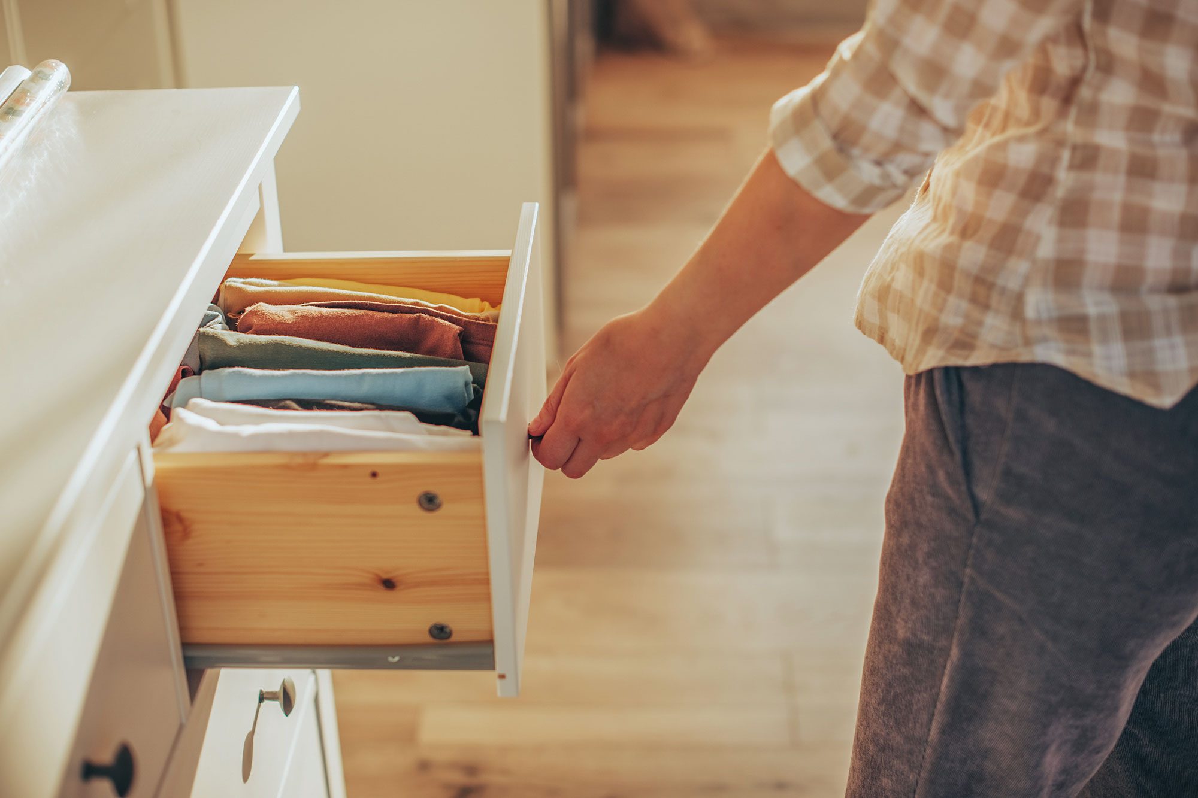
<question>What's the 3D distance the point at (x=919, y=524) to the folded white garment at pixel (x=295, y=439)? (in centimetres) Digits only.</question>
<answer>45.8</answer>
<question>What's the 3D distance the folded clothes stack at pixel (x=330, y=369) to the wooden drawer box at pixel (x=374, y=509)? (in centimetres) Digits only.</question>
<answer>18.2</answer>
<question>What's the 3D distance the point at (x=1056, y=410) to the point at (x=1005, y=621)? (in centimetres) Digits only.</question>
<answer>16.8</answer>
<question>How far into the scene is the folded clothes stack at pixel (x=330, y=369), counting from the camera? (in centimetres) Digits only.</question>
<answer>137.7</answer>
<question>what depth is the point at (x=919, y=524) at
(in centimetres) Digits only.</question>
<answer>126.1</answer>
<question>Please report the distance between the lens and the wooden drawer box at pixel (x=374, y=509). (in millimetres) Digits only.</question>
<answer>1237</answer>
